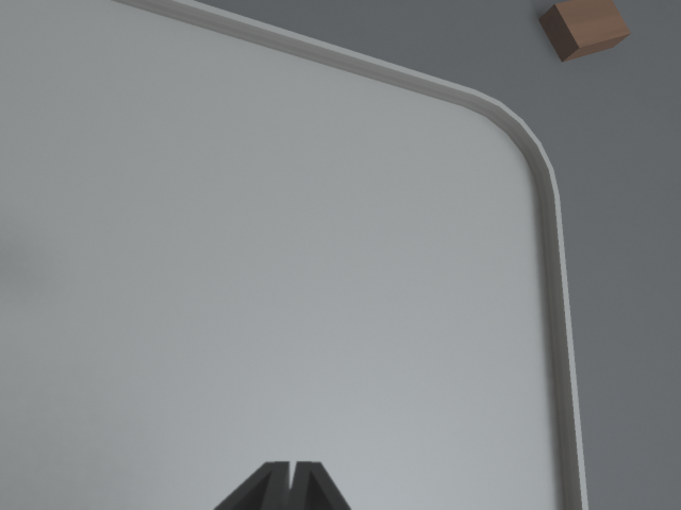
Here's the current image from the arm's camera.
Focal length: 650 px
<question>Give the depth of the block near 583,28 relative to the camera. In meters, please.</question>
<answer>0.273 m</answer>
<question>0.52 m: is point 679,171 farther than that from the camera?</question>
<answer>No</answer>
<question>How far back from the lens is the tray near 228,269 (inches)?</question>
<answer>7.3 in</answer>
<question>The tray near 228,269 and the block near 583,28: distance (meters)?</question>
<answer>0.190 m</answer>
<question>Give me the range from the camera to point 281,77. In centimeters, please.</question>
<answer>21.3 cm</answer>
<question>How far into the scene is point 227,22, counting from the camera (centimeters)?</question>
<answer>20.4 cm</answer>
